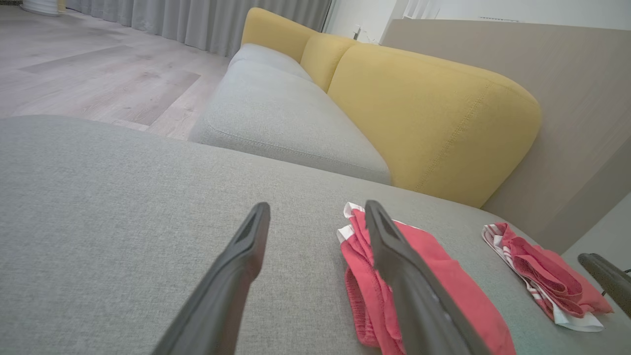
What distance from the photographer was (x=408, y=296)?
68 millimetres

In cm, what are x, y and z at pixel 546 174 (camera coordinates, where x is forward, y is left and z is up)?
(66.4, -65.9, 4.0)

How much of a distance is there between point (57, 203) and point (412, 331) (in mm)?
295

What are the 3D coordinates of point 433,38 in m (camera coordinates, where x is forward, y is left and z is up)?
(1.218, -0.607, 0.776)

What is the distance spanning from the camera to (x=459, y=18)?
142.5cm

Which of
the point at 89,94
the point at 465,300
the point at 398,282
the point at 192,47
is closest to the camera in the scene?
the point at 398,282

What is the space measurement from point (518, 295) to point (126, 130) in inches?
24.89

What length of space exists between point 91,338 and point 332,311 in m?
0.169

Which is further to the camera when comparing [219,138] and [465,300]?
[219,138]

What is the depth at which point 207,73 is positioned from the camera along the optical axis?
2.218m

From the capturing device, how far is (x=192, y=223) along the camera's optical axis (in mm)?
237

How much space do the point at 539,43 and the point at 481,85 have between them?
1.283ft

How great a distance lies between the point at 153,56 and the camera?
2076mm

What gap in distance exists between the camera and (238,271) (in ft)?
0.239

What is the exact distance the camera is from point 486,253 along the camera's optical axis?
39.3 centimetres

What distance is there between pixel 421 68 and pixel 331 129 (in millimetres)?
385

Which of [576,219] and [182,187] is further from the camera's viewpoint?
[576,219]

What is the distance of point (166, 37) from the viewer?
2.967 metres

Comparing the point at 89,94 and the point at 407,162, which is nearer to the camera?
the point at 407,162

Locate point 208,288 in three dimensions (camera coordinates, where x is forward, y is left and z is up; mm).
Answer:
(65, 29, -27)

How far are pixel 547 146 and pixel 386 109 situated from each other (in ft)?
1.634

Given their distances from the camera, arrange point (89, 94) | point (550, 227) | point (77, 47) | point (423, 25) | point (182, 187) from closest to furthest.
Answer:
point (182, 187)
point (550, 227)
point (89, 94)
point (423, 25)
point (77, 47)

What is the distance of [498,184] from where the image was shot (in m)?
0.746
